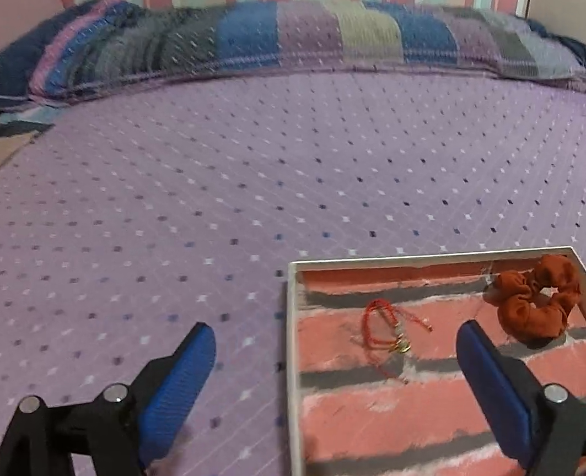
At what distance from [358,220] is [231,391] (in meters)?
0.243

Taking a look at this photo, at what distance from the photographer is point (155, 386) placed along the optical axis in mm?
82

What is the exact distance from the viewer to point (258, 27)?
784 millimetres

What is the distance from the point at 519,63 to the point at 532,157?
0.558 meters

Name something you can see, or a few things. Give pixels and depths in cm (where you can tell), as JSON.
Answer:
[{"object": "red string bracelet", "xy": [385, 331]}, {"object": "orange scrunchie", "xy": [536, 304]}, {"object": "tray", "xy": [291, 396], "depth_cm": 22.7}, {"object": "bed", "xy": [278, 175], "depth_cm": 47.4}]

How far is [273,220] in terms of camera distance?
41.0 centimetres

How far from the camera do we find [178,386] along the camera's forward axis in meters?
0.090

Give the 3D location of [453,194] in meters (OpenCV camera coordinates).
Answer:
(0.219, -0.059, 0.426)

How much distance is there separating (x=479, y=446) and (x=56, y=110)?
1209 mm

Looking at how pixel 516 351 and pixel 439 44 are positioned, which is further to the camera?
pixel 439 44

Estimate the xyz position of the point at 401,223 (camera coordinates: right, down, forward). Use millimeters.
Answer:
(129, -17, 393)

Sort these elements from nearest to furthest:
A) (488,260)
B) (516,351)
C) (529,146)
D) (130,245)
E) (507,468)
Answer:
1. (507,468)
2. (516,351)
3. (488,260)
4. (130,245)
5. (529,146)

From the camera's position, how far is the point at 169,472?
213mm

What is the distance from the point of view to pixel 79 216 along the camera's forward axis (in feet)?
1.462

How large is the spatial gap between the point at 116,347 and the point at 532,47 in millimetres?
1357

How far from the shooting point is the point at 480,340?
0.306 ft

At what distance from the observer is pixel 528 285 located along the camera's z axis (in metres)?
0.286

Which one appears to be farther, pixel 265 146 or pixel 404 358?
pixel 265 146
